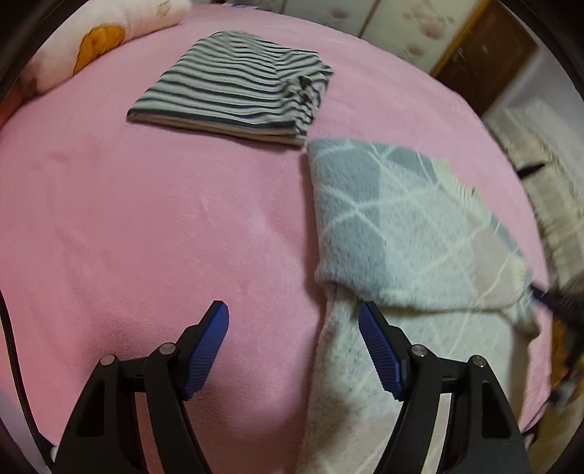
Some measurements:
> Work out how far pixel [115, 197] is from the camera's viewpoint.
146 mm
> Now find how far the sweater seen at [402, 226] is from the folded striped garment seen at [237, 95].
229 mm
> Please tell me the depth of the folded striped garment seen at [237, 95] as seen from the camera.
214 mm
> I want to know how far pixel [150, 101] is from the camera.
179 mm
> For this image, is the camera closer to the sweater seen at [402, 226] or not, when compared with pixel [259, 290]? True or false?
false
